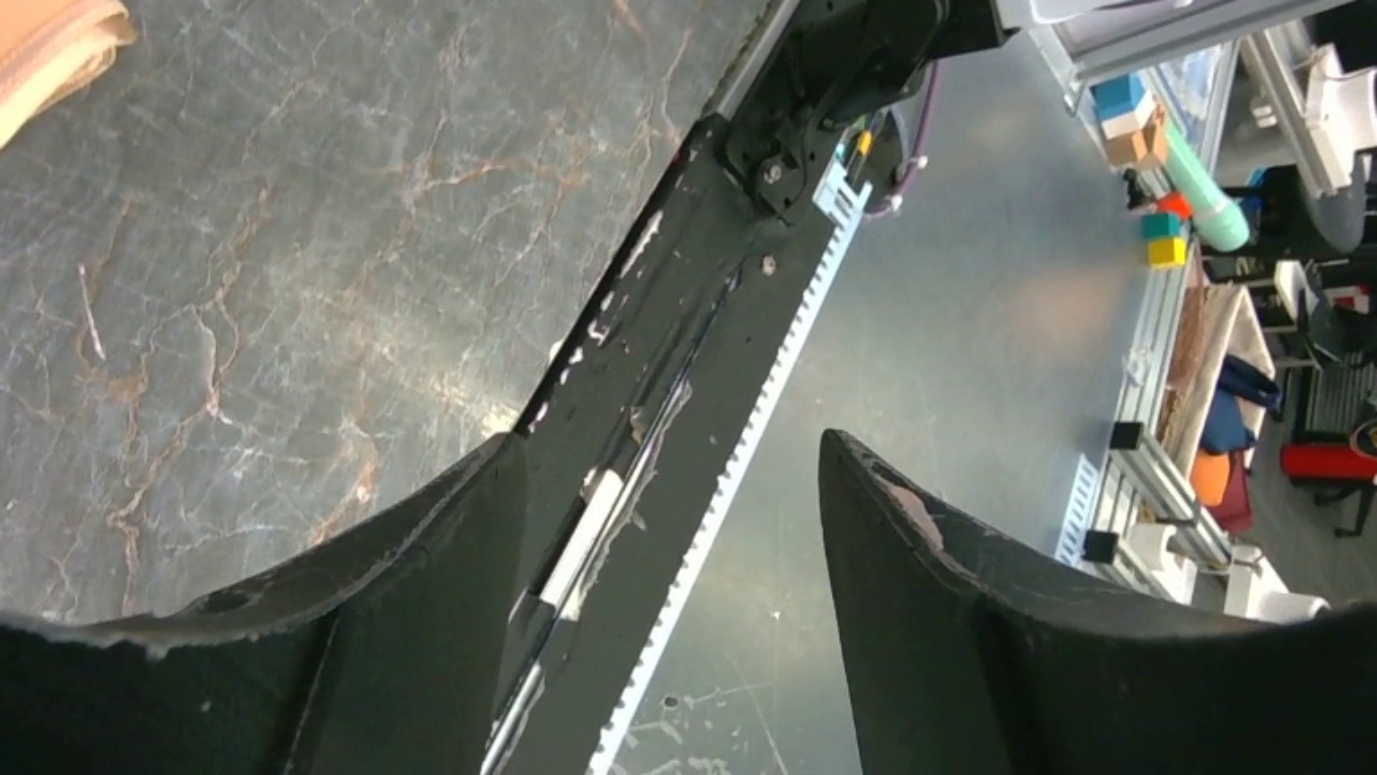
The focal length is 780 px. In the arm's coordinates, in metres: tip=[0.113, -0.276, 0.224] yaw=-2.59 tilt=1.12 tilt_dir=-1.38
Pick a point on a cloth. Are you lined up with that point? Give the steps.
Cloth: pixel (18, 29)
Spot straight below the gripper: (367, 444)
Error right in the image ≈ -0.119 m
Error up in the image ≈ 0.129 m
Image right, in the arm's axes = (cos(yaw), sin(yaw)) = (cos(-2.59), sin(-2.59)) = (-0.852, -0.524)
Image up, in the arm's axes = (-sin(yaw), cos(yaw)) = (0.524, -0.852)
Move = error right × image right + error up × image up = -0.119 × (-0.852, -0.524) + 0.129 × (0.524, -0.852) = (0.169, -0.048) m
Goal = tip + move = (0.113, -0.276) + (0.169, -0.048) = (0.282, -0.324) m
Length of the move = √(0.169² + (-0.048)²) = 0.176 m
Lined up (within 0.02 m)? 0.176 ≥ 0.02, so no
